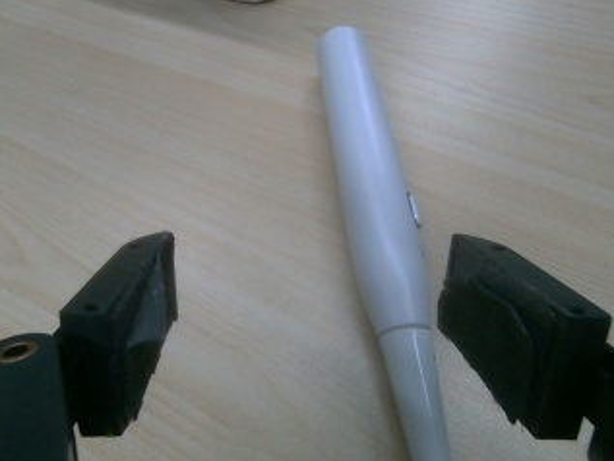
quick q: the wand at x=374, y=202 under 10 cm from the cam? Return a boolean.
False
